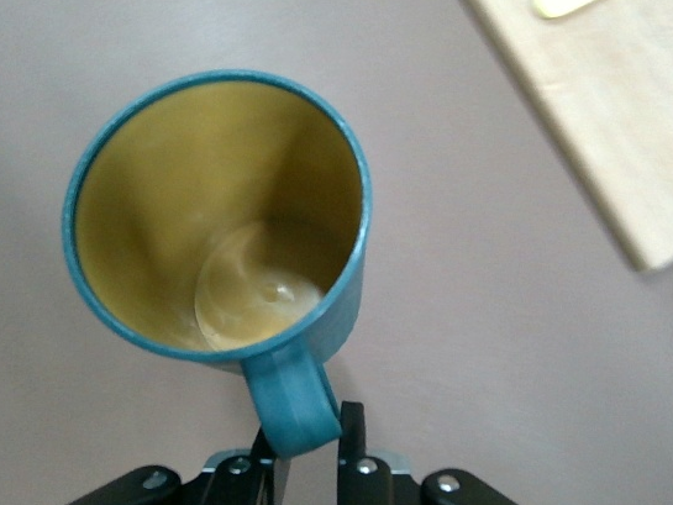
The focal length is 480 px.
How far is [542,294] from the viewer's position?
1.058ft

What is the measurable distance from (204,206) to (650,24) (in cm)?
36.0

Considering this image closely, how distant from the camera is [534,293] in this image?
32.2cm

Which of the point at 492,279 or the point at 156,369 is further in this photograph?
the point at 492,279

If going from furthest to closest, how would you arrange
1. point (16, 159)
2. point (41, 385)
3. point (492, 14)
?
1. point (492, 14)
2. point (16, 159)
3. point (41, 385)

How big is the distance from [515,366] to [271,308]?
186 mm

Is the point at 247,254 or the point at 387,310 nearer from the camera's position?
the point at 247,254

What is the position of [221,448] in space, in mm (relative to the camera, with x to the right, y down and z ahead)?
(-71, 121, 290)

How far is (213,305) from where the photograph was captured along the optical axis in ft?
0.685

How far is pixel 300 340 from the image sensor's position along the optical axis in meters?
0.120

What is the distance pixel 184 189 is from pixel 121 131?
0.040 m

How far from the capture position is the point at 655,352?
32.0 cm

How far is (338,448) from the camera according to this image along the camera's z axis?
129 millimetres

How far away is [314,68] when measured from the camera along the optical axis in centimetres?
34.4

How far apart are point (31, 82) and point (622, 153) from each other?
409 mm

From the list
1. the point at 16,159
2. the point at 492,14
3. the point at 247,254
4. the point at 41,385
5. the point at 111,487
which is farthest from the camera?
the point at 492,14

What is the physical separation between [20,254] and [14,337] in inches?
2.05

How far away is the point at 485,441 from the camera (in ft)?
0.989

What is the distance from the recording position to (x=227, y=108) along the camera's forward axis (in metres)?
0.148

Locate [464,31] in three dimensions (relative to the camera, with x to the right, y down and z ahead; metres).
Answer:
(0.096, -0.164, 0.358)

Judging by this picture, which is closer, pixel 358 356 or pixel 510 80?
pixel 358 356

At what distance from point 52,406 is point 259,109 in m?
0.246

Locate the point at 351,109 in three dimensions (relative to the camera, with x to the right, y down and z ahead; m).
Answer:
(0.011, -0.101, 0.340)
